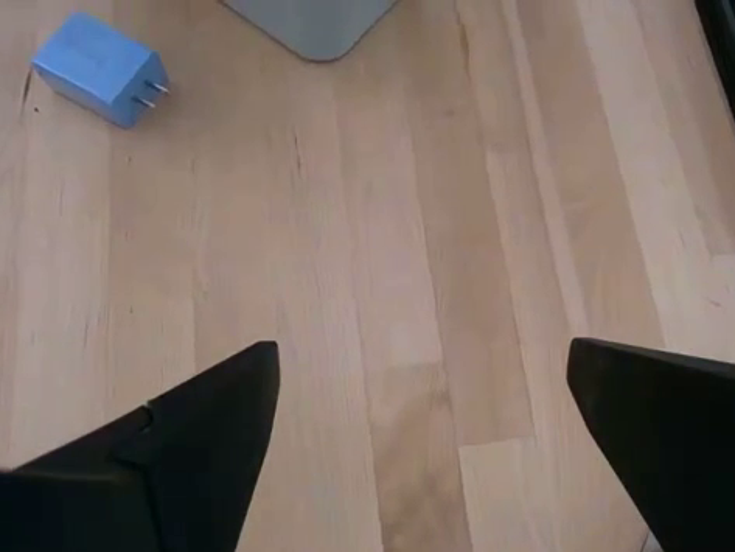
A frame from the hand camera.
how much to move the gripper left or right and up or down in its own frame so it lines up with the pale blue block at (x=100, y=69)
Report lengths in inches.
The in-plane displacement from the gripper axis to the pale blue block at (x=100, y=69) amounts to 7.0 in to the left and 2.7 in up.

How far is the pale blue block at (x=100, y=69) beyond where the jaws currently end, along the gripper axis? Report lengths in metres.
Along where the gripper points, the separation between its tips and the pale blue block at (x=100, y=69) is 0.223 m.

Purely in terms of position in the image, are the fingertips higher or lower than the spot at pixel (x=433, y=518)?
The fingertips are higher in the image.

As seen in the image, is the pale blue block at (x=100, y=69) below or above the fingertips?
The pale blue block at (x=100, y=69) appears above the fingertips in the image.

